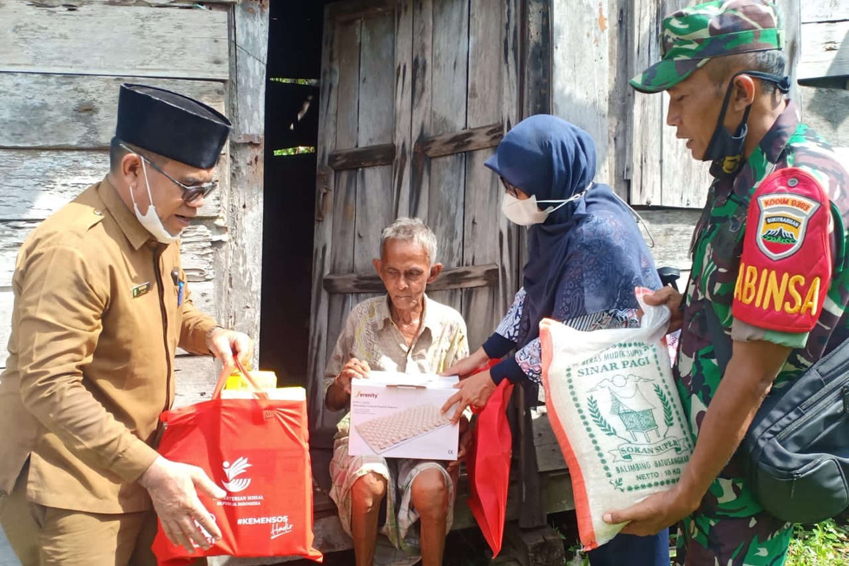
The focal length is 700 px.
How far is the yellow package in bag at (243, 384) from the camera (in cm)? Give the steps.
Endpoints: (226, 380), (277, 381)
True size: about 16.4 cm
Apparent size = sqrt((277 - 226)^2 + (381 - 380)^2) = 51 px
Depth = focal length * true size / apparent size = 700 * 16.4 / 51 = 225.1 cm
